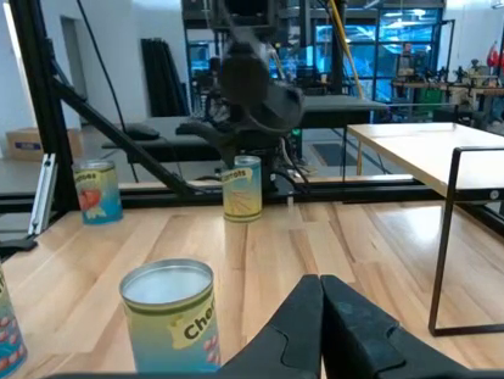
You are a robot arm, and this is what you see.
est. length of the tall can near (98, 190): 11cm.
